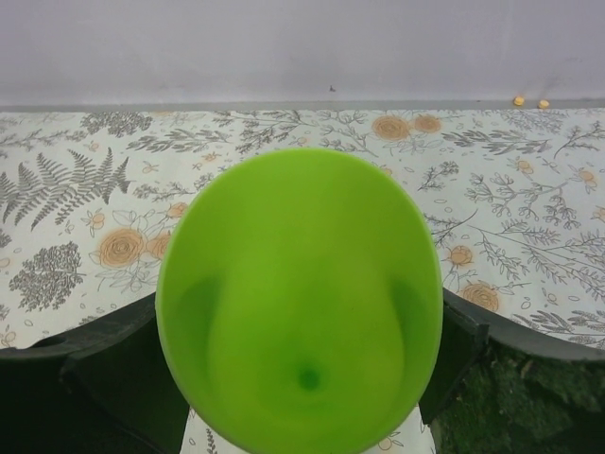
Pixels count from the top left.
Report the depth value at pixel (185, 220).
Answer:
approximately 10.5cm
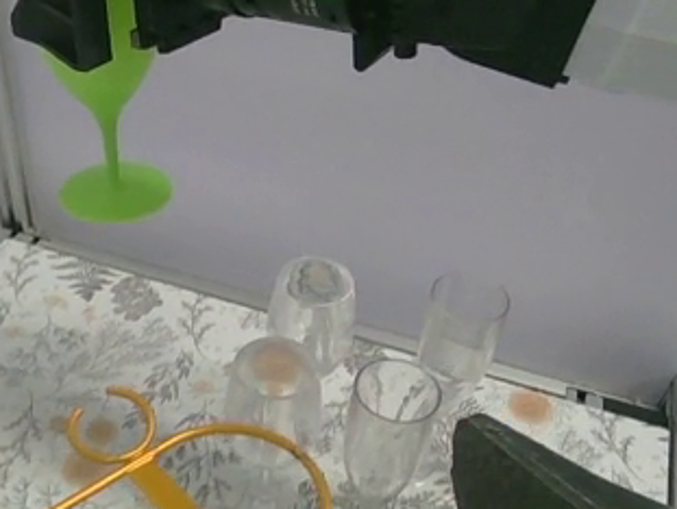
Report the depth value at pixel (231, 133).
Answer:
approximately 83.1cm
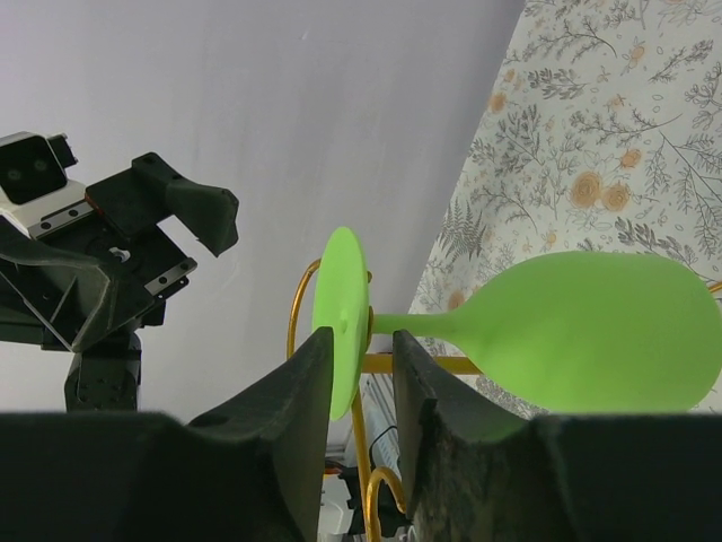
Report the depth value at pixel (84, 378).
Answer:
approximately 38.2cm
